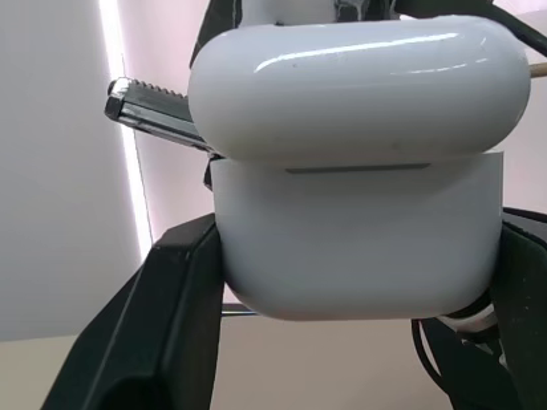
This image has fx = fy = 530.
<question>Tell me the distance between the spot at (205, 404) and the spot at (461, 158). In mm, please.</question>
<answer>Roughly 55 millimetres</answer>
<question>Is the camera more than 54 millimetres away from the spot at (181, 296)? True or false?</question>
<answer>True</answer>
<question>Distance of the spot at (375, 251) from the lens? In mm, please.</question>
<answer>Roughly 86 millimetres</answer>
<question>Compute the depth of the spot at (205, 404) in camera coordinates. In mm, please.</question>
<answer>Roughly 79 millimetres</answer>
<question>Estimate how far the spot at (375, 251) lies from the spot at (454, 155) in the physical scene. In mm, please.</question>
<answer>Roughly 21 millimetres</answer>
